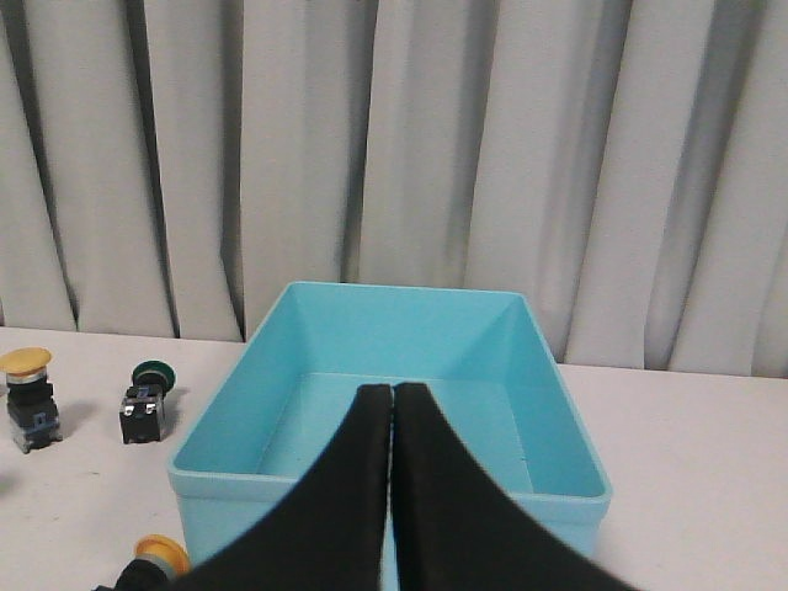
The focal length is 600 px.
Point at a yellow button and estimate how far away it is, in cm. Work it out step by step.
Pixel: (27, 394)
Edge pixels: (24, 349), (37, 448)
Size in the image = √((37 − 24)² + (448 − 349)²) = 100 px
Physical size ≈ 8.2 cm
Distance from the camera = focal length × physical size / size in the image = 600 × 8.2 / 100 = 49.2 cm
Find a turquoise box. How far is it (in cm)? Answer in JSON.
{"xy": [235, 462], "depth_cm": 43.7}
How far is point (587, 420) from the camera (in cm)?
57.8
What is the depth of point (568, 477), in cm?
39.3
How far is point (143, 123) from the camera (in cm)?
61.5
